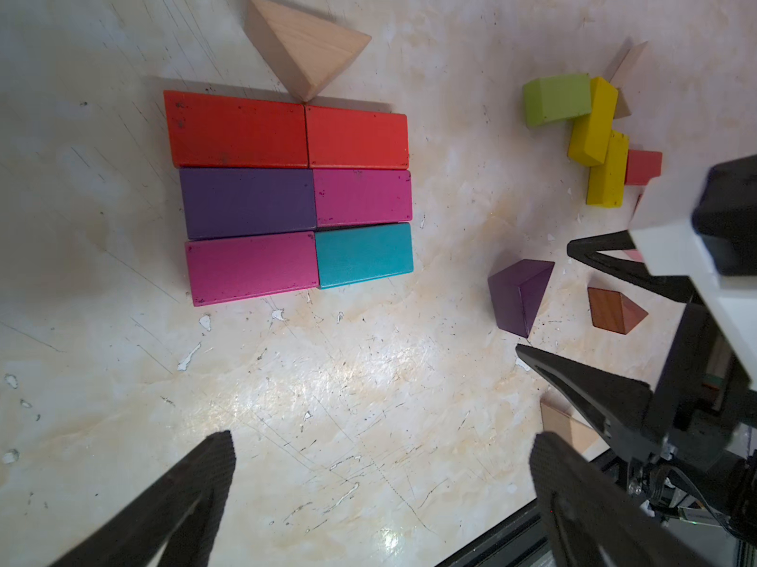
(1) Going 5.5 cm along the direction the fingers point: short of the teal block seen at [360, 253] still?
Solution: Yes.
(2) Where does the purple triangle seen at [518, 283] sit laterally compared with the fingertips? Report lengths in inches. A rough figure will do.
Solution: Right by 4 in.
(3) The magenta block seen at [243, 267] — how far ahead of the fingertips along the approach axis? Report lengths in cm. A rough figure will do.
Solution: Approximately 8 cm.
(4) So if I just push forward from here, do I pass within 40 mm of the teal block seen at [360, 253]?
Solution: Yes.
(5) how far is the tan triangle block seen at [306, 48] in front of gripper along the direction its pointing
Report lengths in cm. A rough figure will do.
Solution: Approximately 11 cm.
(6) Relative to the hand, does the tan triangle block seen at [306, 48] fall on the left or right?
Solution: Left.
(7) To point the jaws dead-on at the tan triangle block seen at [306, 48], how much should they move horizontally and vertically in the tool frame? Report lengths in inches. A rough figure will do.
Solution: Left by 1 in, then up by 4 in.
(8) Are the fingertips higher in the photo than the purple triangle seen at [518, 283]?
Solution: No.
